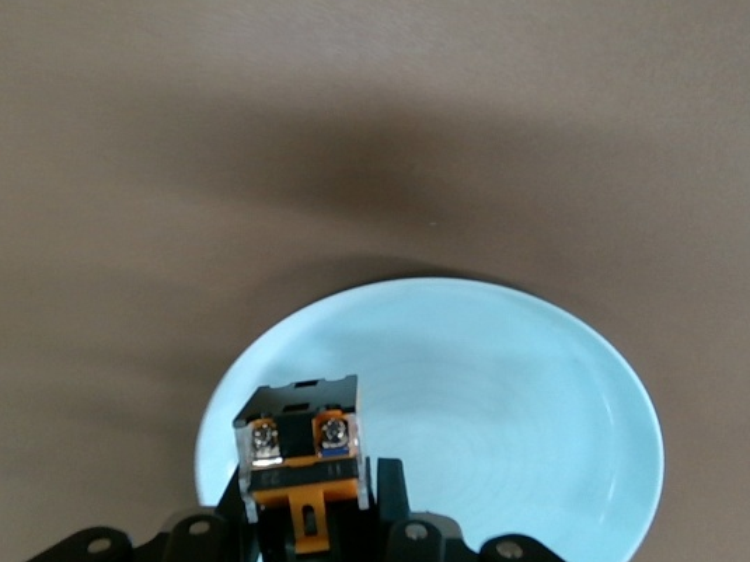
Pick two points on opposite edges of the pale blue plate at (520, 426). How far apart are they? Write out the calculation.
True size ≈ 16.6 cm
Edge pixels: (230, 369), (662, 458)
Size in the image = √((662 - 230)² + (458 - 369)²) = 441 px
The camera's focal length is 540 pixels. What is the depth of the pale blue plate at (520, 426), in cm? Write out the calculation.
Distance = focal length · true size / size in the image = 540 · 16.6 / 441 = 20.3 cm
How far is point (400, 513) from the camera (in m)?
0.126
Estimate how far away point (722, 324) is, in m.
0.200
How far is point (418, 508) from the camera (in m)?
0.233
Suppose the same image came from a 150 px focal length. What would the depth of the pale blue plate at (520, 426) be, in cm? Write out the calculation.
Distance = focal length · true size / size in the image = 150 · 16.6 / 441 = 5.6 cm
